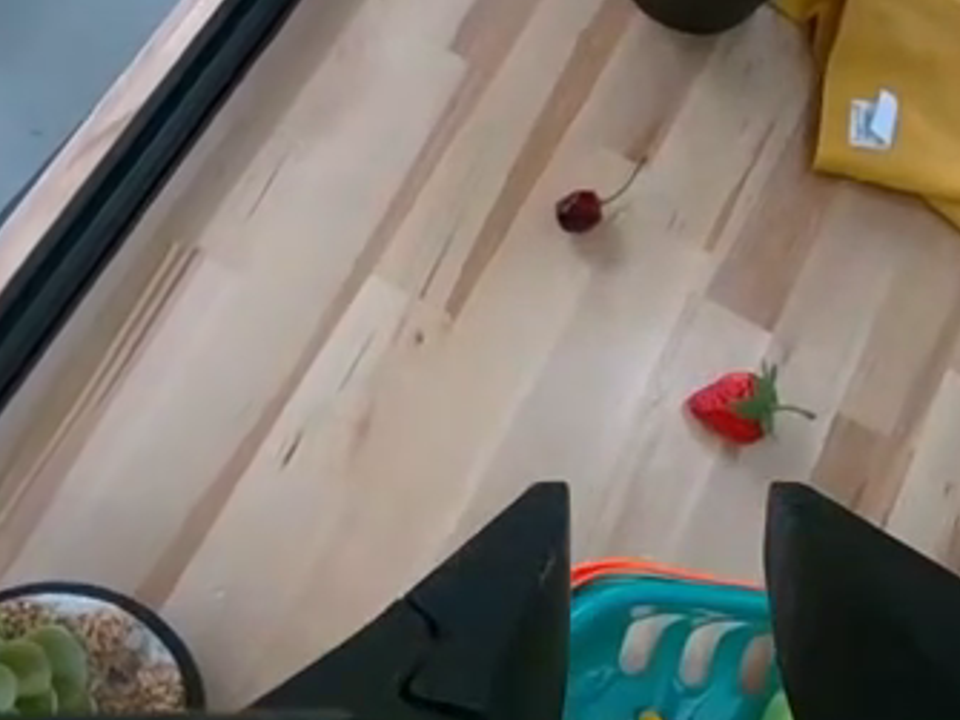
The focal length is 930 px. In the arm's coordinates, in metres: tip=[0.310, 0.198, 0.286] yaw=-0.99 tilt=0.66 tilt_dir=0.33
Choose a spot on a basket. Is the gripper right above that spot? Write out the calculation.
Basket: at (666, 643)
Spot straight below the gripper: (494, 612)
Gap right in the picture: about 0.074 m
Gap up in the picture: about -0.013 m
Picture right, in the arm's axes = (cos(yaw), sin(yaw)) = (cos(-0.99), sin(-0.99)) = (0.549, -0.836)
Picture up, in the arm's axes = (-sin(yaw), cos(yaw)) = (0.836, 0.549)
Move = gap right * picture right + gap up * picture up = 0.074 * (0.549, -0.836) + (-0.013) * (0.836, 0.549) = (0.030, -0.069) m
New position = tip + move = (0.310, 0.198) + (0.030, -0.069) = (0.340, 0.129) m
Distance to move = sqrt(0.030^2 + (-0.069)^2) = 0.075 m
Lined up (within 0.02 m)? 0.075 >= 0.02, so no
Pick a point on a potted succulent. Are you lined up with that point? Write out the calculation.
Potted succulent: at (55, 649)
Spot straight below the gripper: (494, 612)
Gap right in the picture: about -0.144 m
Gap up in the picture: about -0.015 m
Picture right, in the arm's axes = (cos(yaw), sin(yaw)) = (cos(-0.99), sin(-0.99)) = (0.549, -0.836)
Picture up, in the arm's axes = (-sin(yaw), cos(yaw)) = (0.836, 0.549)
Move = gap right * picture right + gap up * picture up = -0.144 * (0.549, -0.836) + (-0.015) * (0.836, 0.549) = (-0.092, 0.112) m
New position = tip + move = (0.310, 0.198) + (-0.092, 0.112) = (0.218, 0.310) m
Distance to move = sqrt((-0.092)^2 + 0.112^2) = 0.145 m
Lined up (within 0.02 m)? 0.145 >= 0.02, so no
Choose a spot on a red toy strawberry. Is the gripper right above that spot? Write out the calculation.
Red toy strawberry: at (737, 405)
Spot straight below the gripper: (494, 612)
Gap right in the picture: about 0.102 m
Gap up in the picture: about 0.088 m
Picture right, in the arm's axes = (cos(yaw), sin(yaw)) = (cos(-0.99), sin(-0.99)) = (0.549, -0.836)
Picture up, in the arm's axes = (-sin(yaw), cos(yaw)) = (0.836, 0.549)
Move = gap right * picture right + gap up * picture up = 0.102 * (0.549, -0.836) + 0.088 * (0.836, 0.549) = (0.130, -0.037) m
New position = tip + move = (0.310, 0.198) + (0.130, -0.037) = (0.440, 0.161) m
Distance to move = sqrt(0.130^2 + (-0.037)^2) = 0.135 m
Lined up (within 0.02 m)? 0.135 >= 0.02, so no
